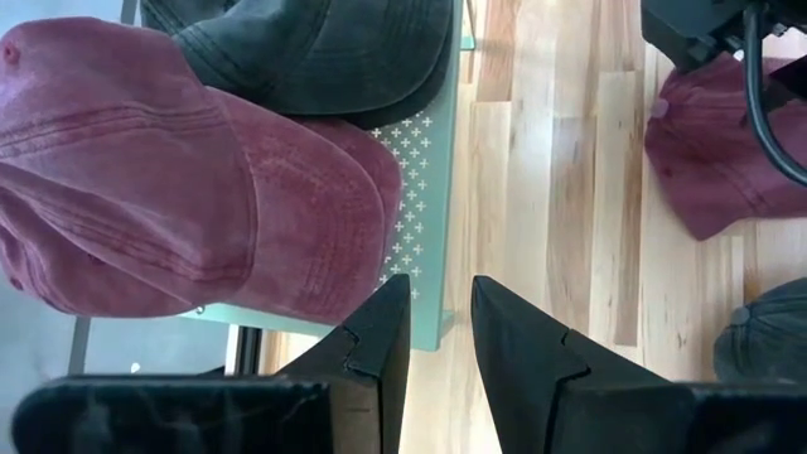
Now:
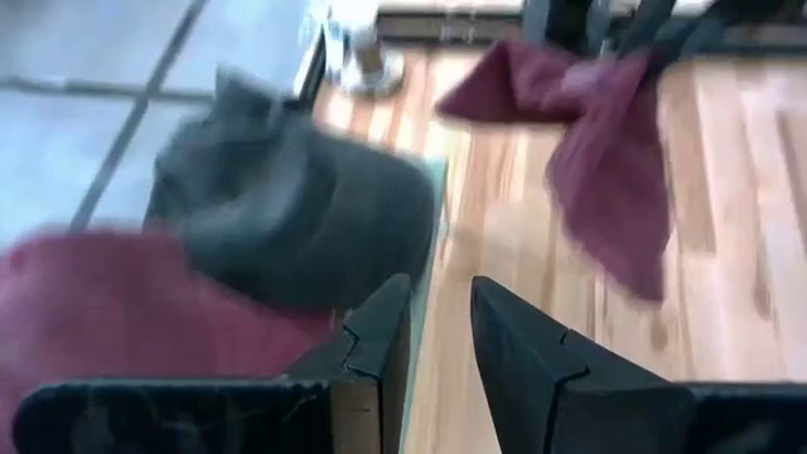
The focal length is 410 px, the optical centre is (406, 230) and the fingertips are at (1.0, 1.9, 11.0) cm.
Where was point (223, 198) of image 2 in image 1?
[215, 5]
